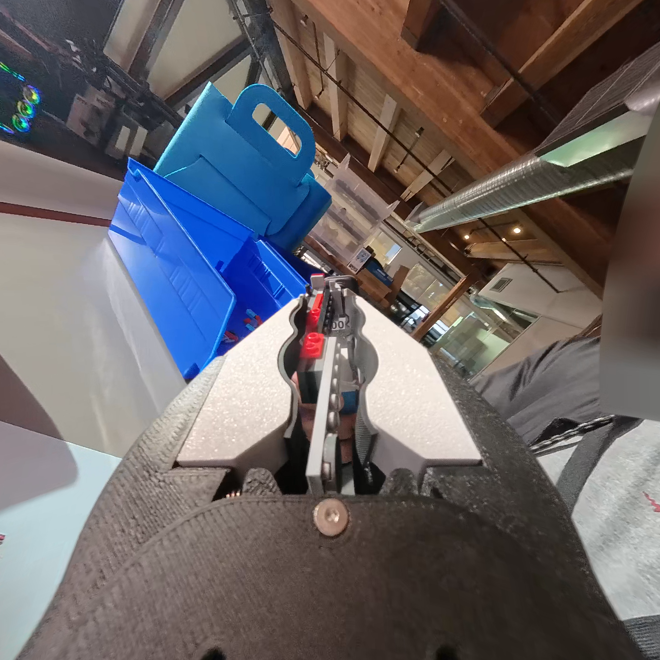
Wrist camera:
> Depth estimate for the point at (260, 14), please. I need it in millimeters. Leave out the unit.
4486
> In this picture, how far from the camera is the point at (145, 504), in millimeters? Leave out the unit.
56
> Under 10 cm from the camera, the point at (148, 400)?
No.
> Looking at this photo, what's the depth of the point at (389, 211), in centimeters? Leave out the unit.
176.2
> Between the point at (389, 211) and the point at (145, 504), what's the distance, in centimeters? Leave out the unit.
192.5
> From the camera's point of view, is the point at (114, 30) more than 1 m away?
Yes.
